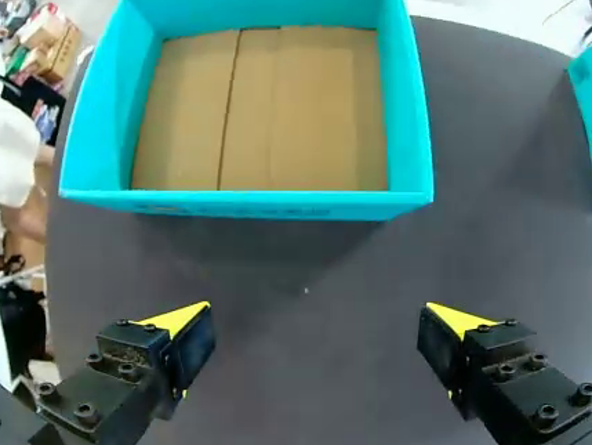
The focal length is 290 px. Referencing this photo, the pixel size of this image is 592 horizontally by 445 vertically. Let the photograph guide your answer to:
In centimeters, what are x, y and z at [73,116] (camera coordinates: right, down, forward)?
(-25.8, -11.2, 24.6)

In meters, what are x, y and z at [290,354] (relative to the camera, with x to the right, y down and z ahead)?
(-0.009, 0.168, 0.345)

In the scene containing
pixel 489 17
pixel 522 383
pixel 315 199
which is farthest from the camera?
pixel 489 17

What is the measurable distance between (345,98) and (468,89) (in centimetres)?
19.2

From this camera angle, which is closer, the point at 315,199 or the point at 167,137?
the point at 315,199

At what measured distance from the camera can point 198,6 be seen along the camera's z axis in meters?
0.31

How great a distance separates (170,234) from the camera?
37.0 cm

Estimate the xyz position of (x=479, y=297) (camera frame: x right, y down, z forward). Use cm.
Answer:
(24.0, 10.6, 32.4)

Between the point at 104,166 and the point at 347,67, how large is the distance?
35.3cm

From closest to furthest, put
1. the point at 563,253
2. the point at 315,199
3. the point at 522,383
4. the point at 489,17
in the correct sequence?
1. the point at 522,383
2. the point at 315,199
3. the point at 563,253
4. the point at 489,17

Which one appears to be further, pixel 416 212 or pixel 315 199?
pixel 416 212

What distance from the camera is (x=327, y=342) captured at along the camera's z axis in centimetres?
34.2

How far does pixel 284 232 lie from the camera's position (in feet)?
1.16

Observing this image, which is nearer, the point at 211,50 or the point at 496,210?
the point at 496,210

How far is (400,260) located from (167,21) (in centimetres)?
48.1

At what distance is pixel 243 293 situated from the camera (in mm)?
356

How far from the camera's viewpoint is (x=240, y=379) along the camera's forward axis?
0.35m

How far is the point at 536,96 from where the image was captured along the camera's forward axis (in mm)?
329

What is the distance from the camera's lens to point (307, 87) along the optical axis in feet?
1.18

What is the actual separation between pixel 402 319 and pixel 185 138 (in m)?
0.37

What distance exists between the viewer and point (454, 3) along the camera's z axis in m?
0.36

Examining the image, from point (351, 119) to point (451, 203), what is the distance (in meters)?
0.17

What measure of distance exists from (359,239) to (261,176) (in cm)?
14.3
